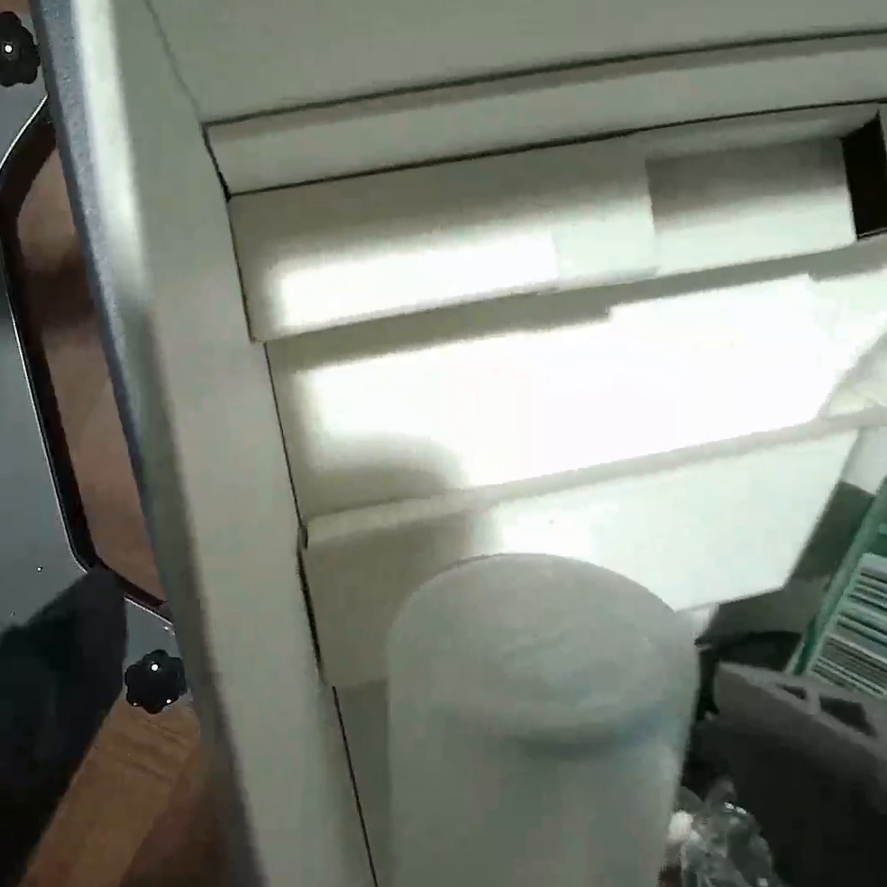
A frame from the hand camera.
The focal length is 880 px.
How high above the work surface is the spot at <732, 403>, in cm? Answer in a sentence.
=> Its height is 0.0 centimetres.
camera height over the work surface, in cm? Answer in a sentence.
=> The camera is at 19.6 centimetres.
